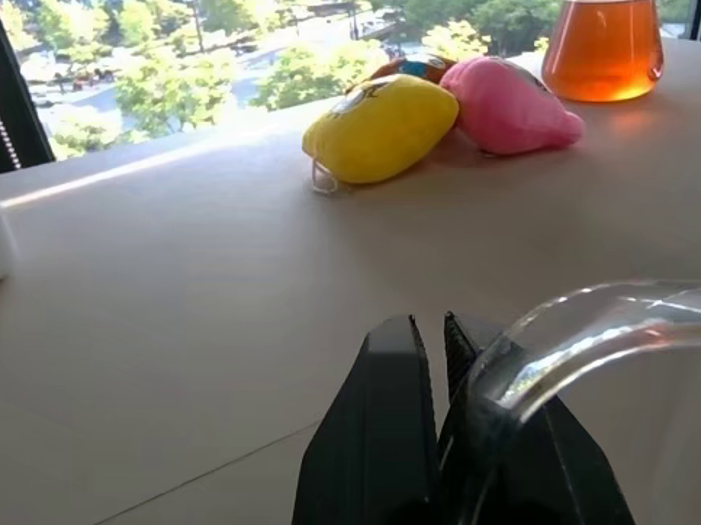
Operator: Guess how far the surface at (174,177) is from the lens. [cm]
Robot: 44.7 cm.
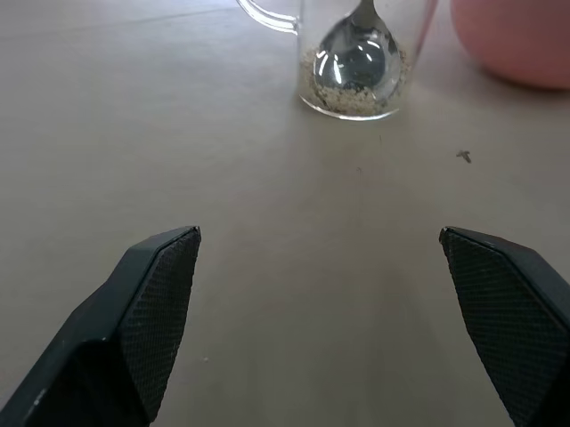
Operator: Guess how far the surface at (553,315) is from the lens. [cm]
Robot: 6.0 cm.
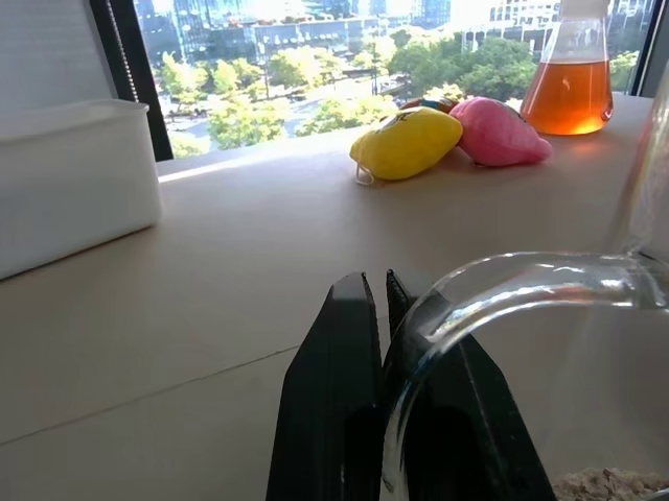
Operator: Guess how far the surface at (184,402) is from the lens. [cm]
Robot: 17.0 cm.
